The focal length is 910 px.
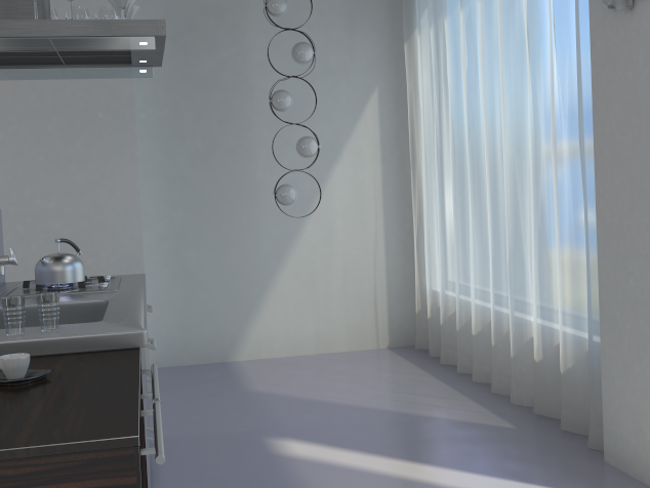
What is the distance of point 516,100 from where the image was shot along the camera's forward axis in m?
5.15

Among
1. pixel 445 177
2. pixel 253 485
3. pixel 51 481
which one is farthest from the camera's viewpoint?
pixel 445 177

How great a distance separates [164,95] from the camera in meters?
7.04

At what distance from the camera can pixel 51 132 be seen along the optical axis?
6064 millimetres

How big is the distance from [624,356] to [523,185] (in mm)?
1453

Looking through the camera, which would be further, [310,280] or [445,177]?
[310,280]

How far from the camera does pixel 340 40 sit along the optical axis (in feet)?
23.9

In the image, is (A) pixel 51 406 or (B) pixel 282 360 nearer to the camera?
(A) pixel 51 406

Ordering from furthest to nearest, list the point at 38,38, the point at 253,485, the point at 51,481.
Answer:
the point at 253,485
the point at 38,38
the point at 51,481

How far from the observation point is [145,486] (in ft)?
7.58

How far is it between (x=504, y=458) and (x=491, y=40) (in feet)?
8.33

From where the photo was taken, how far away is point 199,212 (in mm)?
7136

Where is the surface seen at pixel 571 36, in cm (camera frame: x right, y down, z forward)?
(123, -104, 450)

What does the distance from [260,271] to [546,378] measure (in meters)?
2.92

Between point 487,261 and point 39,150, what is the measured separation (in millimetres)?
3031

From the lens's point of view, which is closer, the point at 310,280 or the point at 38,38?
the point at 38,38

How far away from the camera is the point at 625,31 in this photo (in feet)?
12.5

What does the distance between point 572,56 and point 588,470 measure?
2001mm

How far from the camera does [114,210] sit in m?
6.17

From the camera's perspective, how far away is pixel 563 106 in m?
4.55

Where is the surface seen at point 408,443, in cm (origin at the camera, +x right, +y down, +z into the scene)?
(43, 103, 469)

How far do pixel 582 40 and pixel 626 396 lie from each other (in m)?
1.67

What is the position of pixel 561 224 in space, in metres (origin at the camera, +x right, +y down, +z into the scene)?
(1.21, -0.10, 4.63)
